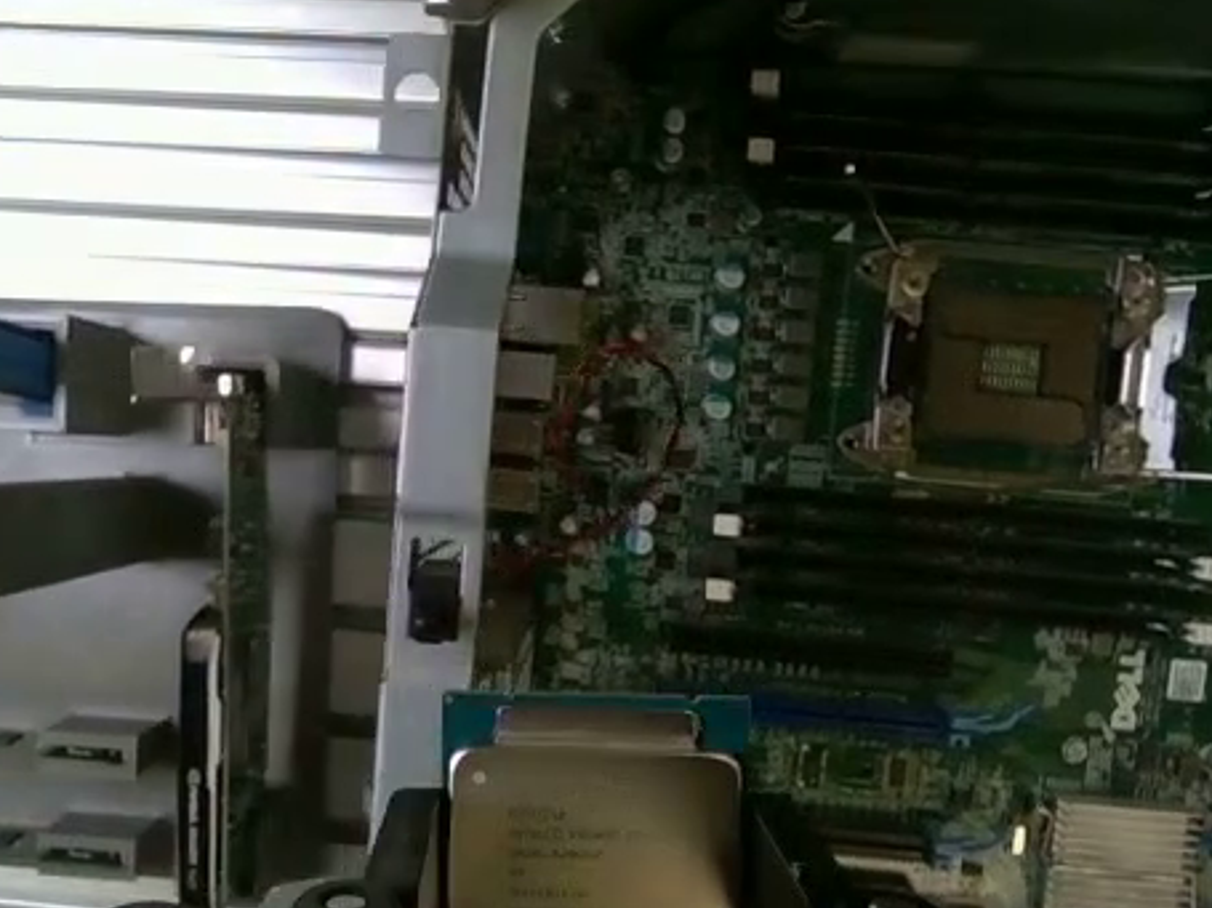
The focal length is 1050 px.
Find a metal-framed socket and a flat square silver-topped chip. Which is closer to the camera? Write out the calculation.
Metal-framed socket: pixel (1008, 366), depth ≈ 33.5 cm
Flat square silver-topped chip: pixel (598, 882), depth ≈ 14.1 cm
Comparison: 14.1 < 33.5
Answer: flat square silver-topped chip
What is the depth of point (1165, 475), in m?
0.335
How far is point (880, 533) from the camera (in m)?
0.342
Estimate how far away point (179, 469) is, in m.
0.366
